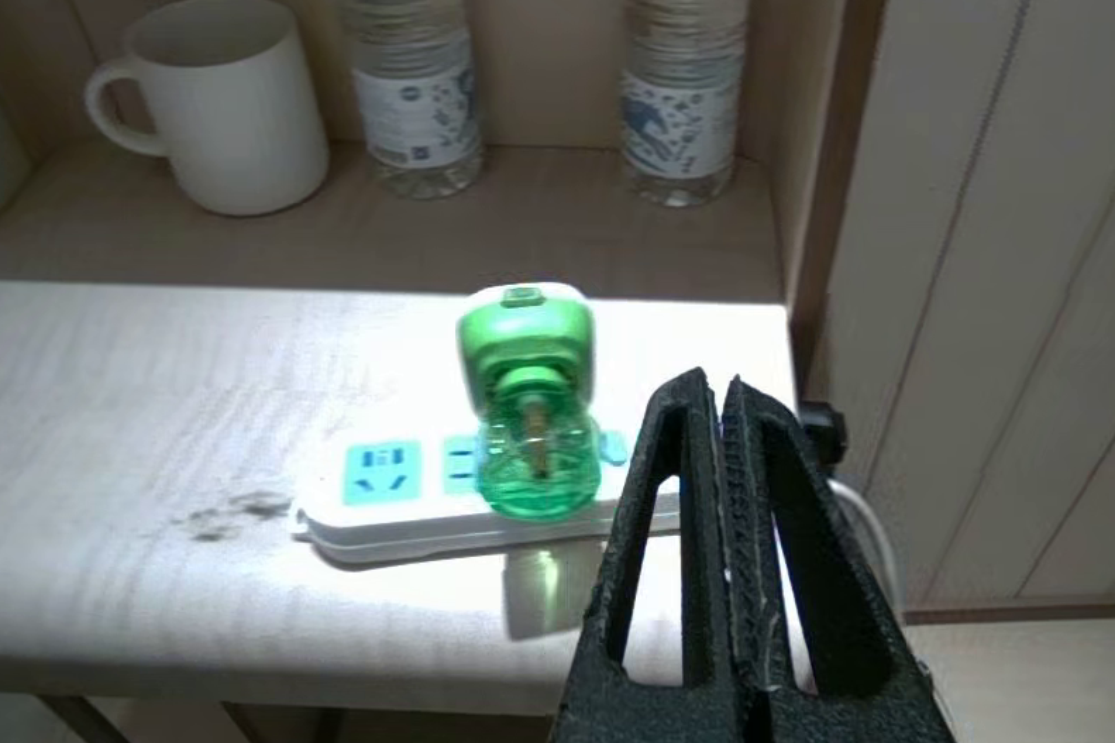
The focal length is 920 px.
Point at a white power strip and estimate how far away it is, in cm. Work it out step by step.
Position in the image: (393, 508)
Opposite edges: (459, 425), (470, 550)
Size in pixels = sqrt((470 - 459)^2 + (550 - 425)^2) = 125 px
Physical size: about 5.5 cm
Depth = focal length * physical size / size in pixels = 920 * 5.5 / 125 = 40.5 cm
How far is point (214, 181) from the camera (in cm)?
51.9
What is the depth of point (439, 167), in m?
0.54
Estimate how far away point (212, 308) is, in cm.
49.8
